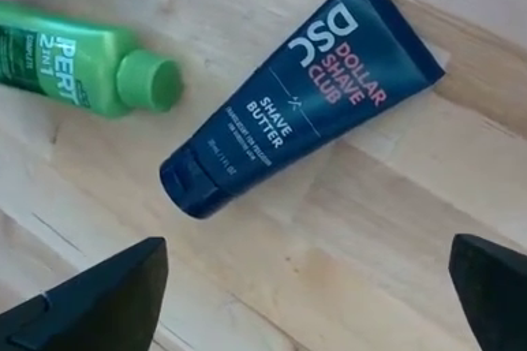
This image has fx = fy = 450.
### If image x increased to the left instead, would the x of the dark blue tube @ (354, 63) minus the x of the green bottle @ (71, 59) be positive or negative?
negative

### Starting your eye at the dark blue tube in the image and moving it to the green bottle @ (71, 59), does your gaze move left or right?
left

